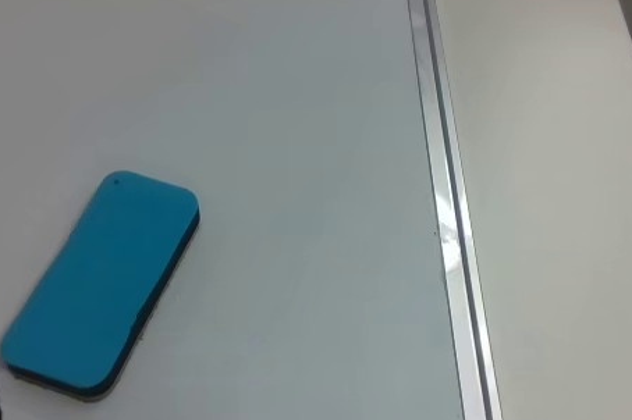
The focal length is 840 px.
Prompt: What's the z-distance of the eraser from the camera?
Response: Somewhere near 377 millimetres.

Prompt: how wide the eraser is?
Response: I'd put it at 51 millimetres.

